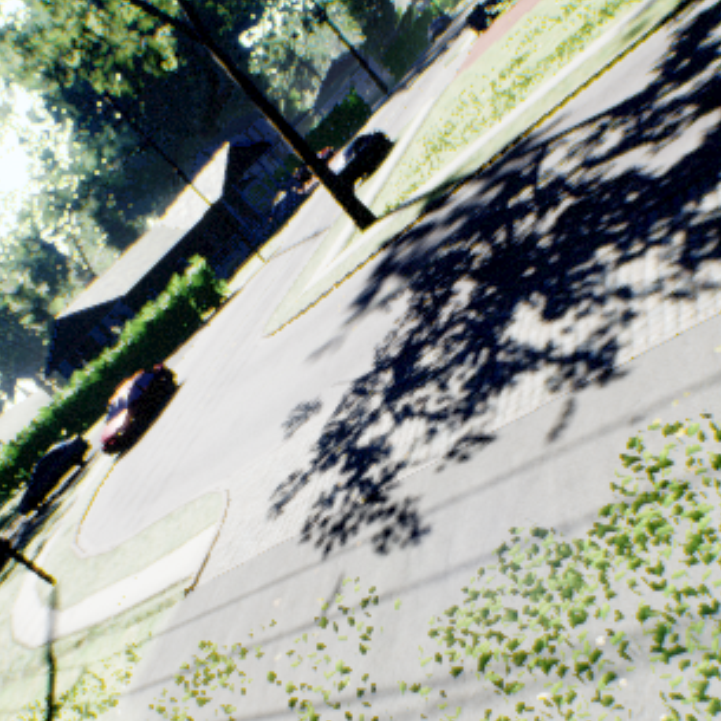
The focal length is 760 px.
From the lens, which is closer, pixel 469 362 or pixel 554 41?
pixel 469 362

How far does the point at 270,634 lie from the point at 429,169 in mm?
20319

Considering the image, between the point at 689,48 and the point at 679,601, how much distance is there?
12540 mm

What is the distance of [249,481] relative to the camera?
1431 cm

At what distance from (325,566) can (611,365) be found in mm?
4155

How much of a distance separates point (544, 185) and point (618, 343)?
7.28m

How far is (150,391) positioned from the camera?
106ft

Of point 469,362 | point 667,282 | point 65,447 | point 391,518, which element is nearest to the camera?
point 667,282

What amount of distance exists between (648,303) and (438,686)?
4.70 metres

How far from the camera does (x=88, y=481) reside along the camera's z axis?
105 feet

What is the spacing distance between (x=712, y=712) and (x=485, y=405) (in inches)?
215

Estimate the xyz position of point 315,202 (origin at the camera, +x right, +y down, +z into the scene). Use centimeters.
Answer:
(-290, -978, 5091)

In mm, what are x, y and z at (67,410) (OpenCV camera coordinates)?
(-21298, 3913, 55097)

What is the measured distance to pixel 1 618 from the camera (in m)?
23.1

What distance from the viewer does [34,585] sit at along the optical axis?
23118 millimetres

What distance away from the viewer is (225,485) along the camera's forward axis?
1543 cm

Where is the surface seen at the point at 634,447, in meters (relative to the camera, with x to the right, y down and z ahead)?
(2.39, 0.79, 6.54)

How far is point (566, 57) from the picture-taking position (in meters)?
22.9

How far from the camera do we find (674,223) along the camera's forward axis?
30.5 ft

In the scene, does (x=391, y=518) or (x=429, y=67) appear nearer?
(x=391, y=518)

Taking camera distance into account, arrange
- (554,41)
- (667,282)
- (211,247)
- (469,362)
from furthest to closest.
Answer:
(211,247) > (554,41) > (469,362) > (667,282)

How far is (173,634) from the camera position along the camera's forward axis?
11.2m

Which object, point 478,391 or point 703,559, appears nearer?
point 703,559
